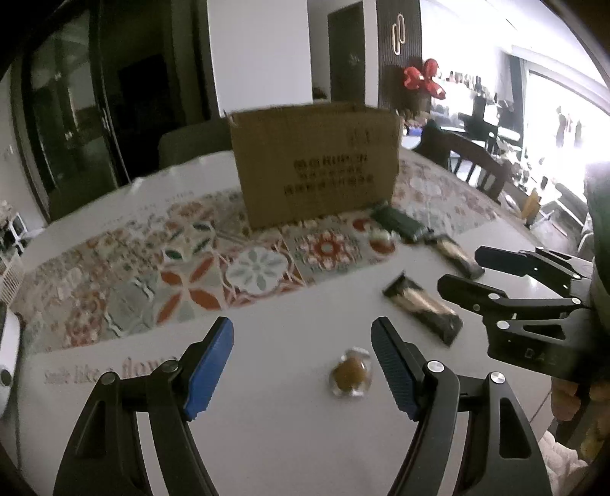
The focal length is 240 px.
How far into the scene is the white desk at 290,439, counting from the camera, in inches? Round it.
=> 6 in, roughly.
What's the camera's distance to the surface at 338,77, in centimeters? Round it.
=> 260 cm, roughly.
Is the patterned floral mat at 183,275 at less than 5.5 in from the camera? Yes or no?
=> No.
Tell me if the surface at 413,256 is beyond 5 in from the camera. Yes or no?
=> Yes.
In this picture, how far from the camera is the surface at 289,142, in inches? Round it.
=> Estimated at 10 in.
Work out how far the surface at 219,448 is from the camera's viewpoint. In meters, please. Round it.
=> About 0.13 m.
